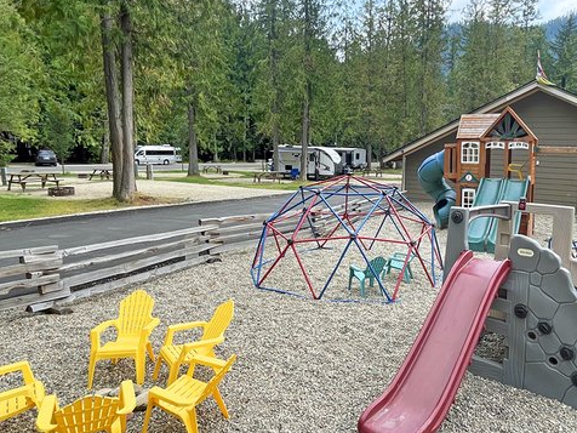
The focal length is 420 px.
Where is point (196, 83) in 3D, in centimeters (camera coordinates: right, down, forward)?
(-569, -850, 2782)

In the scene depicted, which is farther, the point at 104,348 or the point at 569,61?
the point at 569,61

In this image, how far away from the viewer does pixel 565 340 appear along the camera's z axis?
3.96m

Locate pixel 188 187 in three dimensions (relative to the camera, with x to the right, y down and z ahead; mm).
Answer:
(-5915, -1775, 26570)

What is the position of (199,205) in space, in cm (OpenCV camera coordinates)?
(-381, -49, 1921)

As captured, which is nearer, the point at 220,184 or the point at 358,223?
the point at 358,223

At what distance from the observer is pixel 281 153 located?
36.6m

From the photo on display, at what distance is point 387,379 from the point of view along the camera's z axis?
470 cm

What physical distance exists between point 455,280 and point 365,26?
1496 inches

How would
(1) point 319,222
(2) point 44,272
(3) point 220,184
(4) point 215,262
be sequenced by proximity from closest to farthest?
1. (2) point 44,272
2. (4) point 215,262
3. (1) point 319,222
4. (3) point 220,184

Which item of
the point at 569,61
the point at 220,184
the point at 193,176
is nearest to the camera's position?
the point at 220,184

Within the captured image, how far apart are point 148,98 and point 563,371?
20940mm

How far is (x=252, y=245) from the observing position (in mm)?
11428

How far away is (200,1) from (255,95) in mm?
12397

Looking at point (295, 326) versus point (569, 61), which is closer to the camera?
point (295, 326)

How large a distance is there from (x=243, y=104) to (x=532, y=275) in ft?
160

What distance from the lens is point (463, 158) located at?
1316 centimetres

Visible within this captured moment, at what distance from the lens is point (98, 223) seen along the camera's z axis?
571 inches

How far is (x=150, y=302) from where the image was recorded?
5.53m

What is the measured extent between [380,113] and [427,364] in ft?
115

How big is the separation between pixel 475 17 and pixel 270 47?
19.3m

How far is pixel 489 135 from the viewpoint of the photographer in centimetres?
1204

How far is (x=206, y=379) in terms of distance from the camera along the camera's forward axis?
197 inches
